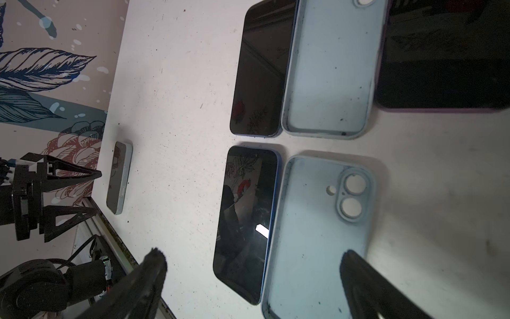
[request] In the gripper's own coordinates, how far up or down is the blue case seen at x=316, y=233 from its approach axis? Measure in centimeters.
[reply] The gripper should go 3.9 centimeters down.
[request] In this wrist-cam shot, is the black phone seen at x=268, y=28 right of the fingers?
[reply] yep
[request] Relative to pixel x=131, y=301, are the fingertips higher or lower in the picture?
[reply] The fingertips are higher in the picture.
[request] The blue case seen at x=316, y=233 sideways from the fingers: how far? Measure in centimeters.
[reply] From here, 5.6 centimeters right.
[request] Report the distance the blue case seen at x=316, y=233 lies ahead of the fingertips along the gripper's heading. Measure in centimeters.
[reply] Approximately 4.9 centimeters.
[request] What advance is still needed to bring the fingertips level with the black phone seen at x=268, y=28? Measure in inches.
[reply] 7.0 inches in the pointing direction.
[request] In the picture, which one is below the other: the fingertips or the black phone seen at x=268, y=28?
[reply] In the picture, the fingertips are below the black phone seen at x=268, y=28.
